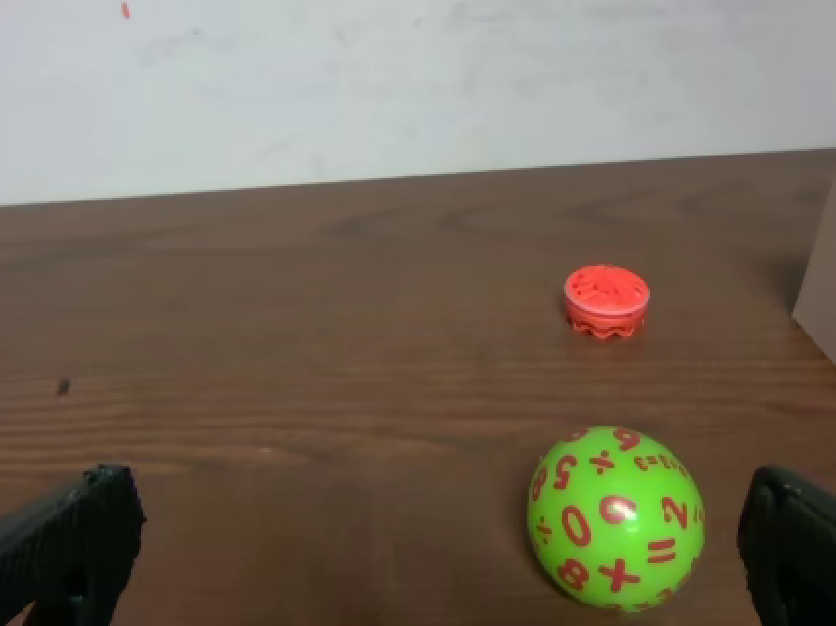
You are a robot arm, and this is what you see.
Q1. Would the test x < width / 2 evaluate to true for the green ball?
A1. No.

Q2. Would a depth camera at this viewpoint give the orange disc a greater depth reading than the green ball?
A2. Yes.

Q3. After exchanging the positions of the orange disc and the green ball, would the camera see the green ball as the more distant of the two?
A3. Yes.

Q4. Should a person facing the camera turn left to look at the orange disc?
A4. Yes.

